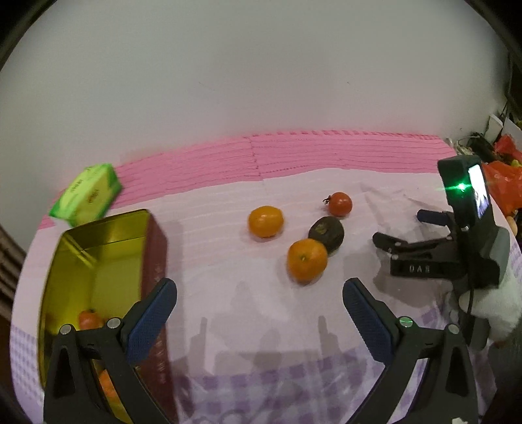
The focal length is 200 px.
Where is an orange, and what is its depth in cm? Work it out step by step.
Location: (265, 219)
Edges: (248, 224), (283, 219)
Span in pixels = √((283 - 248)² + (224 - 219)²) = 35 px
Actual span ≈ 3.8 cm
Distance = focal length · actual span / span in pixels = 200 · 3.8 / 35 = 21.7 cm
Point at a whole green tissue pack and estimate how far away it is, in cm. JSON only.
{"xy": [98, 183], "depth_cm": 25.0}
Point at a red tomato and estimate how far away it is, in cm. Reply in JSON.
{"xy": [339, 204], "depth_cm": 23.2}
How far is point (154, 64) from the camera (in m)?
0.237
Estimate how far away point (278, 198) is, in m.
0.271
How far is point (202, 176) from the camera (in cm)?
31.5
